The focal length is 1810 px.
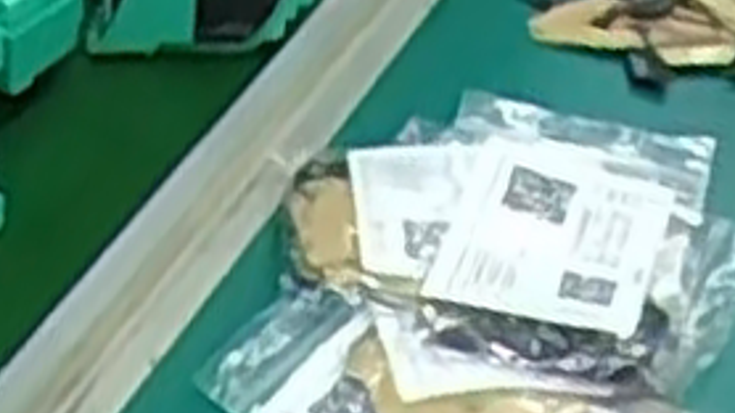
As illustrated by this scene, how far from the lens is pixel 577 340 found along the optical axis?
504 millimetres

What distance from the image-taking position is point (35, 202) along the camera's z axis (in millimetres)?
567

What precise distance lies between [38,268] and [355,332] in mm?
112

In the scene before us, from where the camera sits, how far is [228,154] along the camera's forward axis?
577 millimetres

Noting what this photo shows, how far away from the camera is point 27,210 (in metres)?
0.56

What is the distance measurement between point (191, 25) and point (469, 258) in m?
0.14

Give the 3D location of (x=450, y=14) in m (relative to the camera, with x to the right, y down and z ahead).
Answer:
(0.029, -0.067, 0.639)

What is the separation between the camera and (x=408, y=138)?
0.59 m

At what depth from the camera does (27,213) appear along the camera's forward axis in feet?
1.83

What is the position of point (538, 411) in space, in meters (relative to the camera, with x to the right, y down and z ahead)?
(0.045, 0.055, 0.488)

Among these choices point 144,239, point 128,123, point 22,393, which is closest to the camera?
point 22,393

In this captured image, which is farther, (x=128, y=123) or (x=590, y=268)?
(x=128, y=123)

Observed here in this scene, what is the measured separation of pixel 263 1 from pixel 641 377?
0.621 ft

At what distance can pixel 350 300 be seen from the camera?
0.52 m

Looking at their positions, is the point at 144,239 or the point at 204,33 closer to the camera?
the point at 144,239

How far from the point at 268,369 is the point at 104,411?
0.157ft

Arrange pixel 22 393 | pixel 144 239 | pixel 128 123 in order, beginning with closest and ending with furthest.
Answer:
1. pixel 22 393
2. pixel 144 239
3. pixel 128 123

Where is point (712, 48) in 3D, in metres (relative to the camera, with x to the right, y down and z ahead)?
(0.120, -0.055, 0.646)

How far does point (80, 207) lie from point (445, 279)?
12.7cm

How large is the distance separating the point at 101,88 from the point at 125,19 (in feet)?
0.08

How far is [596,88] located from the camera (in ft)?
2.04

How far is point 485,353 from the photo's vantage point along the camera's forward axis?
49.9cm
